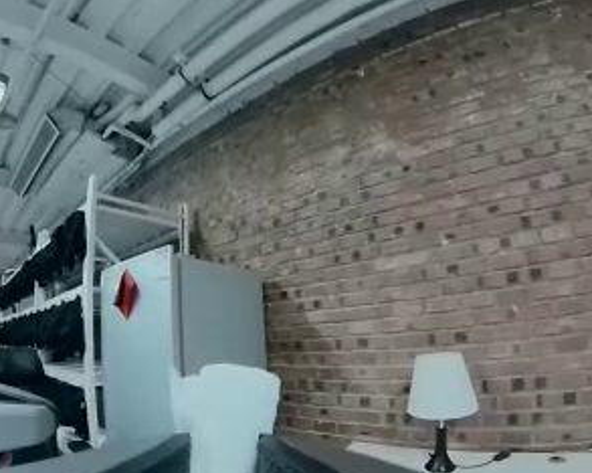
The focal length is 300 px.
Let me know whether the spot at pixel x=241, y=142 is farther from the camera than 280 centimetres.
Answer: no
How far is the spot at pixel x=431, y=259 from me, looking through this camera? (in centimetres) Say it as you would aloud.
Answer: one hundred ten centimetres
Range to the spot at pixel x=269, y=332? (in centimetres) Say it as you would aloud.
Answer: one hundred thirty-nine centimetres
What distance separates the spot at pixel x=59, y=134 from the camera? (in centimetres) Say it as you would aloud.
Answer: one hundred seventy centimetres
